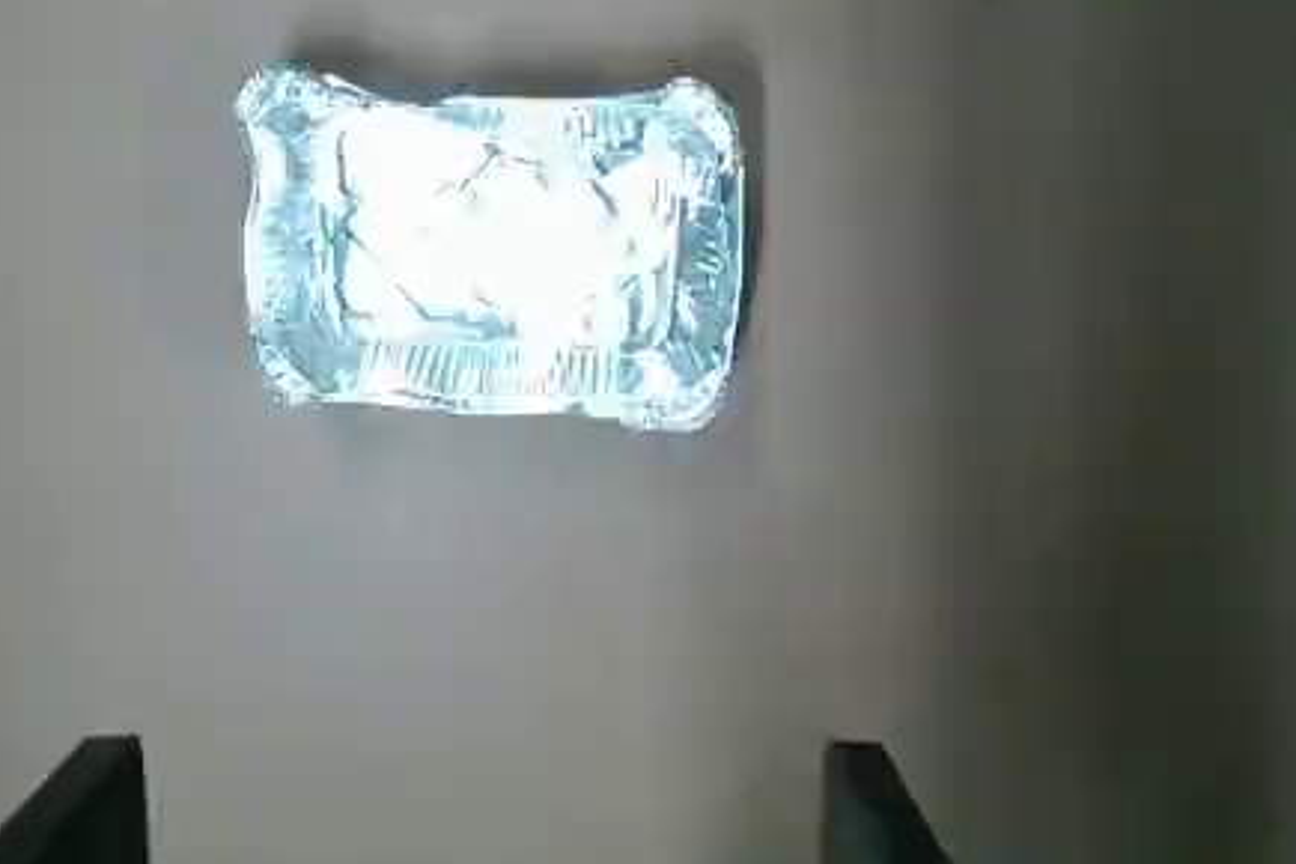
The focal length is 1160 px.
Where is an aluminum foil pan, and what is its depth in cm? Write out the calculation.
Pixel: (466, 251)
Endpoints: (246, 238), (743, 257)
Apparent size = √((743 − 246)² + (257 − 238)²) = 497 px
Real size ≈ 22.6 cm
Distance from the camera = focal length × real size / apparent size = 1160 × 22.6 / 497 = 52.7 cm
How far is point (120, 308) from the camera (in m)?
0.59
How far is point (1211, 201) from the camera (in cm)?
52.8
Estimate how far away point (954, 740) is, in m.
0.62
